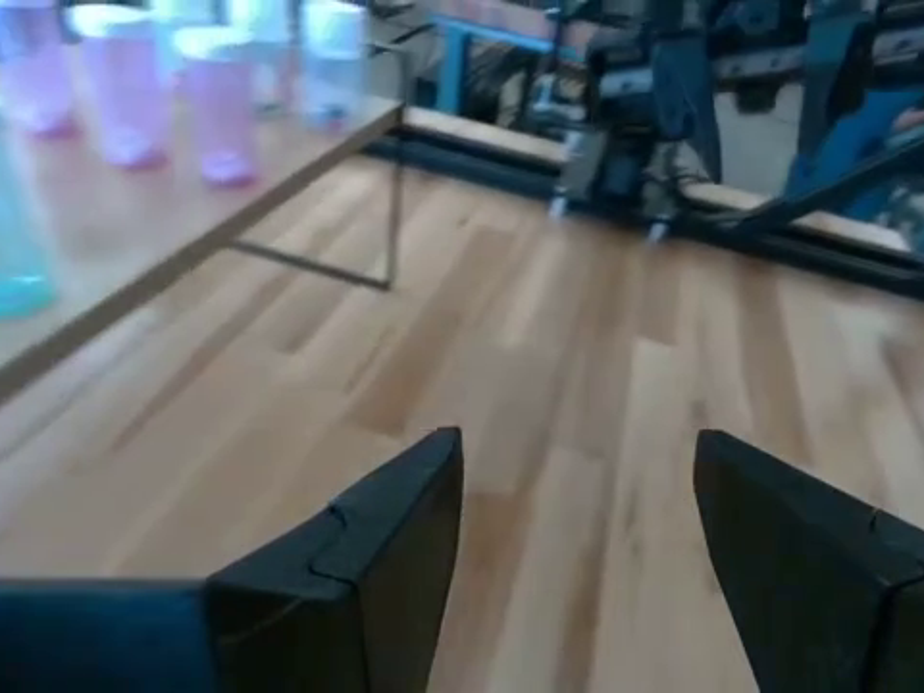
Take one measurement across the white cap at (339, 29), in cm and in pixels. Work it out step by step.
Actual size ≈ 3.4 cm
Opposite edges: (303, 29), (364, 29)
Size in pixels = 364 − 303 = 61 px
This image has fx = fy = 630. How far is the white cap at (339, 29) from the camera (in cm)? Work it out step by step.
Distance from the camera = focal length × actual size / size in pixels = 630 × 3.4 / 61 = 35.1 cm
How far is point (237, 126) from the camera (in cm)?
26.6
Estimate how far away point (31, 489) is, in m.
0.30
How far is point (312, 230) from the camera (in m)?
0.54
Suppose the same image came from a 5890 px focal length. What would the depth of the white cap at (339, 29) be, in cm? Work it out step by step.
Distance from the camera = focal length × actual size / size in pixels = 5890 × 3.4 / 61 = 328.3 cm
